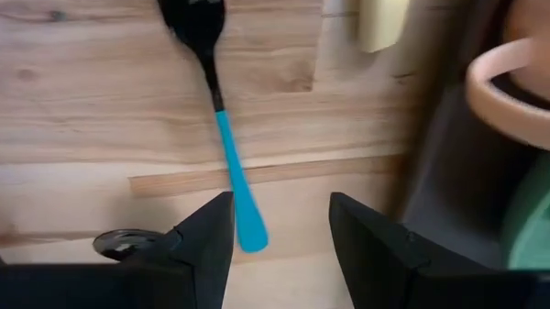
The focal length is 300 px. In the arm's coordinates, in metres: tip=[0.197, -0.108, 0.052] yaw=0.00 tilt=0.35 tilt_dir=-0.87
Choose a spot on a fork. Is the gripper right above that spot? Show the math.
Fork: at (229, 162)
Where the gripper would land: (251, 128)
Error right in the image ≈ -0.013 m
Error up in the image ≈ -0.019 m
Image right, in the arm's axes = (cos(yaw), sin(yaw)) = (cos(0.00), sin(0.00)) = (1.000, 0.000)
Image up, in the arm's axes = (-sin(yaw), cos(yaw)) = (0.000, 1.000)
Move = error right × image right + error up × image up = -0.013 × (1.000, 0.000) + (-0.019) × (0.000, 1.000) = (-0.013, -0.019) m
New position = tip + move = (0.197, -0.108) + (-0.013, -0.019) = (0.184, -0.127) m
Length of the move = √((-0.013)² + (-0.019)²) = 0.023 m
Lined up (within 0.02 m)? 0.023 ≥ 0.02, so no
